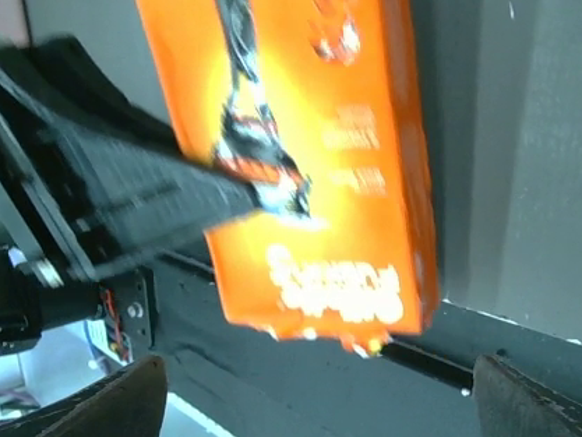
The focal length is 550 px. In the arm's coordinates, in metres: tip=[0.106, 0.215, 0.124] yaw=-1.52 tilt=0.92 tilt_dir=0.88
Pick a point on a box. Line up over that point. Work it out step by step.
Box: at (284, 56)
Spot straight below the gripper: (514, 281)
Offset right in the picture ≈ -0.066 m
Offset up in the picture ≈ 0.086 m
Picture right, in the arm's axes = (cos(yaw), sin(yaw)) = (cos(-1.52), sin(-1.52)) = (0.051, -0.999)
Picture up, in the arm's axes = (-sin(yaw), cos(yaw)) = (0.999, 0.051)
Move = offset right · picture right + offset up · picture up = -0.066 · (0.051, -0.999) + 0.086 · (0.999, 0.051) = (0.083, 0.070) m
Target = tip + move = (0.106, 0.215) + (0.083, 0.070) = (0.189, 0.285) m
Length of the move = √(0.083² + 0.070²) = 0.109 m
Lined up already (within 0.02 m)? 0.109 ≥ 0.02, so no
